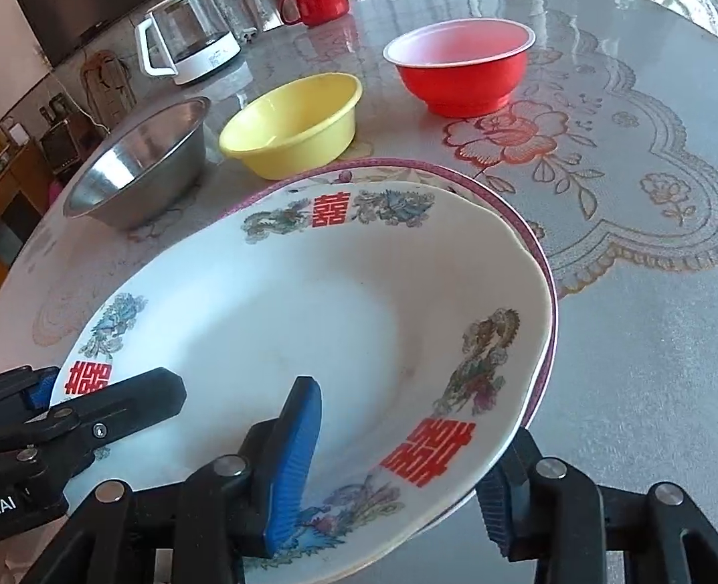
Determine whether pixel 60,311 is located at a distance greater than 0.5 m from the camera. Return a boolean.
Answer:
false
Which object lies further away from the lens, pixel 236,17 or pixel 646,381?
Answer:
pixel 236,17
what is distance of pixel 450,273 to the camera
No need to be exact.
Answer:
0.13 m
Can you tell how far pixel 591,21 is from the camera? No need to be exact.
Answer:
0.35 m
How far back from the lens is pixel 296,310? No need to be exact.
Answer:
0.16 m
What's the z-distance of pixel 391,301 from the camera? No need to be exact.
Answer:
0.14 m
